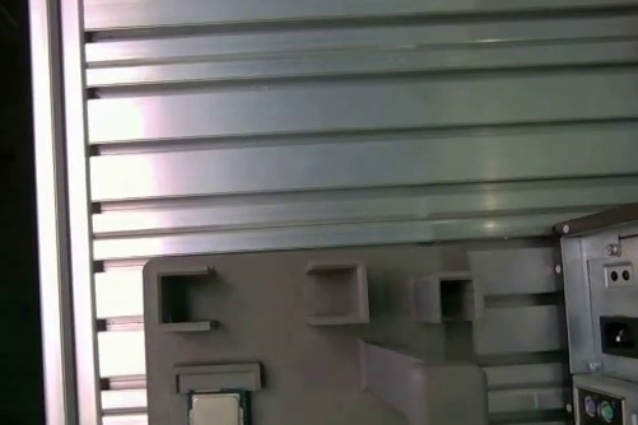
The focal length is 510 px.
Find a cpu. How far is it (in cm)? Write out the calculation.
Location: (215, 418)
Edge pixels: (188, 419), (248, 417)
Span in the image = √((248 − 188)² + (419 − 417)²) = 60 px
Real span ≈ 3.8 cm
Distance = focal length × real span ÷ span in the image = 510 × 3.8 ÷ 60 = 32.3 cm
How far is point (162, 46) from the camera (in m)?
0.347
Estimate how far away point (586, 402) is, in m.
0.320
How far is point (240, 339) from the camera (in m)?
0.334
